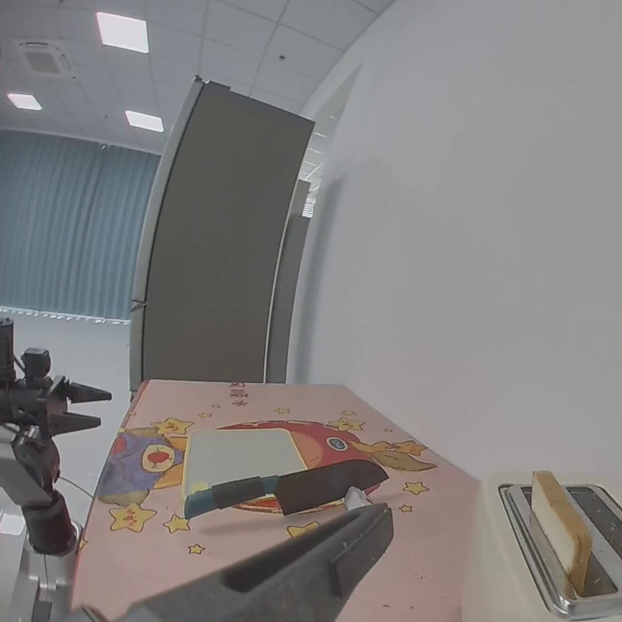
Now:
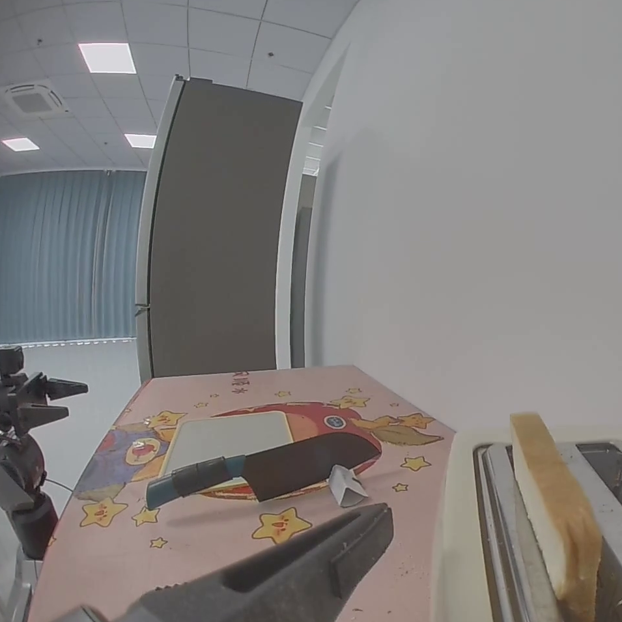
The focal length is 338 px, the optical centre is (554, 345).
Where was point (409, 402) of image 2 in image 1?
[401, 428]
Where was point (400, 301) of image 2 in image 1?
[400, 335]
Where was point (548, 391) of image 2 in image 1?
[534, 435]
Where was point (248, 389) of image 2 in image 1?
[247, 402]
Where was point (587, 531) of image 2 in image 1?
[586, 539]
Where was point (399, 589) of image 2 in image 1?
[417, 590]
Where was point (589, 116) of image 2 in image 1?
[589, 209]
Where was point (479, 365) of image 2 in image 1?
[474, 405]
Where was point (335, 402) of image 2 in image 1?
[333, 423]
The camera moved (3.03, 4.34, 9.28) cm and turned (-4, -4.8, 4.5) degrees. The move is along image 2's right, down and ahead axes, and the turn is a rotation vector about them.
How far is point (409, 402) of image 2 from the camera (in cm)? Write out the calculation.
Match in image 1: (401, 428)
Lens distortion: too large to triangulate
Depth ≈ 68.1 cm
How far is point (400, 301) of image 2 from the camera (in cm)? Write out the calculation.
Match in image 1: (400, 335)
Lens distortion: too large to triangulate
Depth ≈ 69.1 cm
